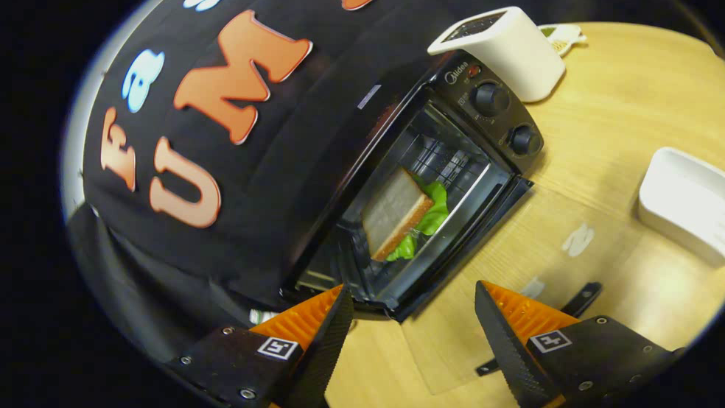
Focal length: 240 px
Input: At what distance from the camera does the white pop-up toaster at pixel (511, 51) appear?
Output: 20.4 centimeters.
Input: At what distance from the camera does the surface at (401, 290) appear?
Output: 29.1 centimeters.
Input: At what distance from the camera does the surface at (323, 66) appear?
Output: 53.2 centimeters.
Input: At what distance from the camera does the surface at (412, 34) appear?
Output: 50.6 centimeters.
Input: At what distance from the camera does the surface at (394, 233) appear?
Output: 25.5 centimeters.
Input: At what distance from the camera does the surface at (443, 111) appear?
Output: 18.9 centimeters.
